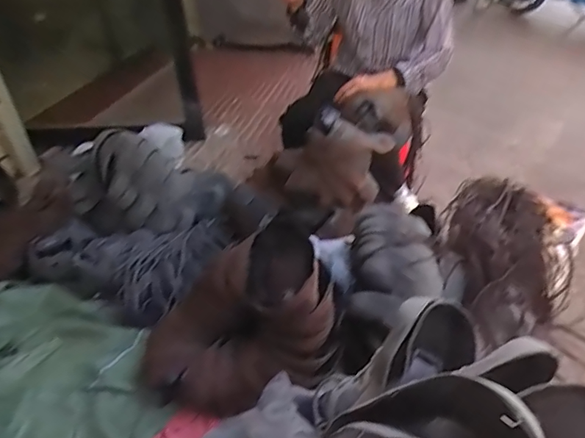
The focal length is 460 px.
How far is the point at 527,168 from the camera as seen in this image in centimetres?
165.8

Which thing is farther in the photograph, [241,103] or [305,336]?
[241,103]

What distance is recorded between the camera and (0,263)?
1.023 meters

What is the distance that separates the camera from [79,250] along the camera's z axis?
1095 mm

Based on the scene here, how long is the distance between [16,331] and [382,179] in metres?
0.965

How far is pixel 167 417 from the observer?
935 millimetres

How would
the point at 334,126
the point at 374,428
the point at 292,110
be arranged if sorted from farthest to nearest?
the point at 292,110 > the point at 334,126 > the point at 374,428

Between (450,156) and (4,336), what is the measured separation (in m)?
1.484

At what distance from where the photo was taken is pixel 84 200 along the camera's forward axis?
1194mm

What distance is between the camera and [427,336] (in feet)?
1.933

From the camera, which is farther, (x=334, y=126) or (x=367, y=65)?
(x=367, y=65)

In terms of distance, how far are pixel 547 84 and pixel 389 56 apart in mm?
1307

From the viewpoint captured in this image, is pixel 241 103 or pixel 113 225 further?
pixel 241 103

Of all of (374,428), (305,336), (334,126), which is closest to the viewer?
(374,428)

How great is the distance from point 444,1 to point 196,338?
3.444 ft

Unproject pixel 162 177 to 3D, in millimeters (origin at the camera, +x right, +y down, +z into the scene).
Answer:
(-348, -111, 1216)

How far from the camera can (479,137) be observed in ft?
5.763

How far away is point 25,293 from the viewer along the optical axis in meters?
1.062

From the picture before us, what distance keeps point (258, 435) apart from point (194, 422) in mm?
371

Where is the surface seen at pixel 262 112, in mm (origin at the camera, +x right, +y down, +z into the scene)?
(-135, -471, 2023)

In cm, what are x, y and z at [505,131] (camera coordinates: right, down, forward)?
(85.0, -35.0, 181.4)

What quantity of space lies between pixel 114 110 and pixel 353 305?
129.2cm

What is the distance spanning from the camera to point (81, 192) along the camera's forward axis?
1.173m
